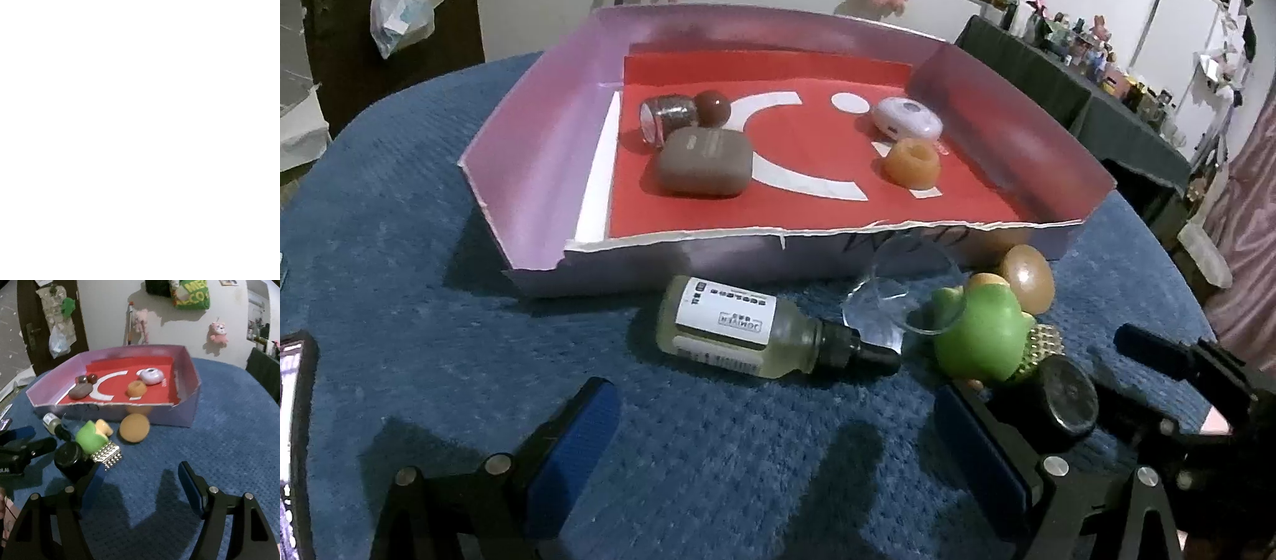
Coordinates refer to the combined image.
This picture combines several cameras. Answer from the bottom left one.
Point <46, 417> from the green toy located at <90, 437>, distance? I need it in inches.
4.8in
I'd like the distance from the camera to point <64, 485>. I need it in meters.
0.127m
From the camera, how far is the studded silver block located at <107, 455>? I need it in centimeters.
13.2cm
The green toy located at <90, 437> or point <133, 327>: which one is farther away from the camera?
point <133, 327>
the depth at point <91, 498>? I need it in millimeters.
70mm
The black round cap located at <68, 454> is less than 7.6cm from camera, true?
no
